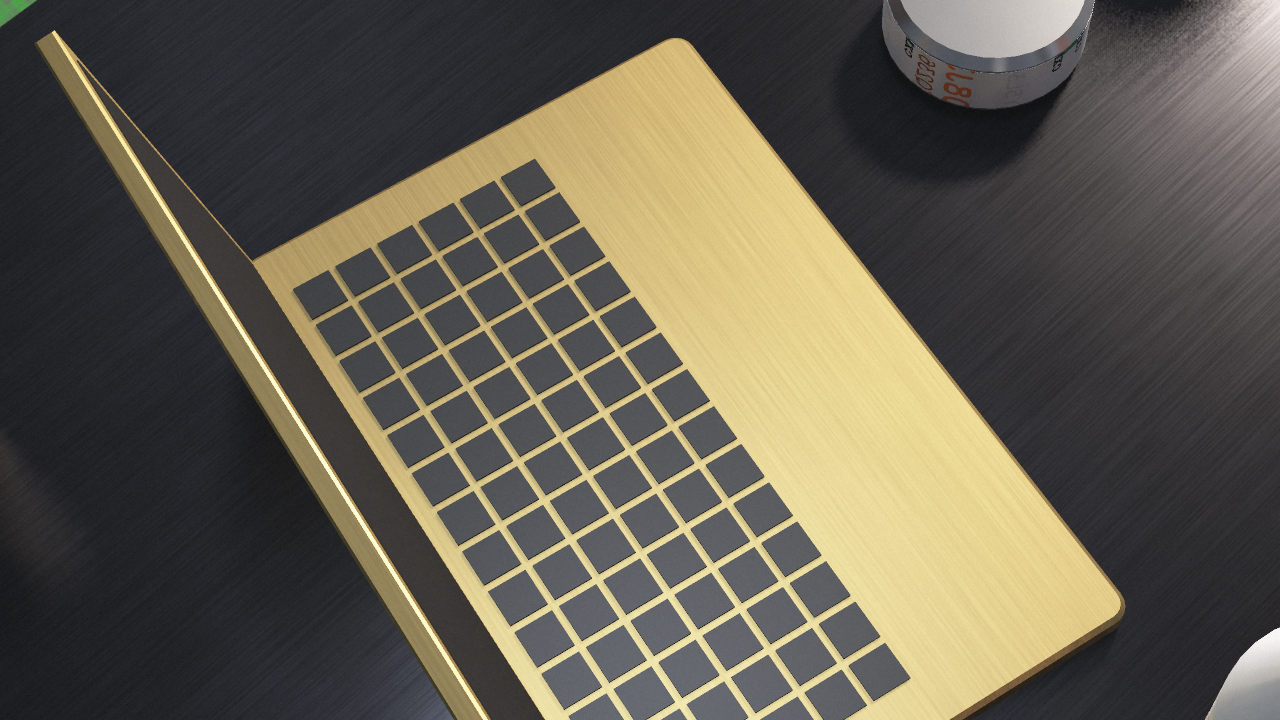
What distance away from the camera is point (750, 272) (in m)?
0.954

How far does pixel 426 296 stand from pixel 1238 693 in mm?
391

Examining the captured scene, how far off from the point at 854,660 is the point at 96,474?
0.299m

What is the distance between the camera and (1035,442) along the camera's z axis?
92.9 centimetres

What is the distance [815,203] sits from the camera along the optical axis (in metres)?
0.970

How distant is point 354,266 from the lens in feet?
3.148

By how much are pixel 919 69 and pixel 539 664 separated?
0.295m

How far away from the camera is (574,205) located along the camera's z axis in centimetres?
97.1

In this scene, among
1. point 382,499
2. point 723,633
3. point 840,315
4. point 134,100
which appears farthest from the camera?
point 134,100

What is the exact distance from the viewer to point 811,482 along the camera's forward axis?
0.911 metres

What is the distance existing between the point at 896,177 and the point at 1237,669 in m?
0.348

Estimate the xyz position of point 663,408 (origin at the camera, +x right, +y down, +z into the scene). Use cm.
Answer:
(0.9, 1.8, 92.7)

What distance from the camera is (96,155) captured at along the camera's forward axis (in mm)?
1003

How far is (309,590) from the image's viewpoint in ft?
2.985

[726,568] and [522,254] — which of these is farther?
[522,254]

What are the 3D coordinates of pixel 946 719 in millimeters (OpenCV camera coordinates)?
(109, 128, 866)

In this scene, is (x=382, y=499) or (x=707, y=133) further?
(x=707, y=133)
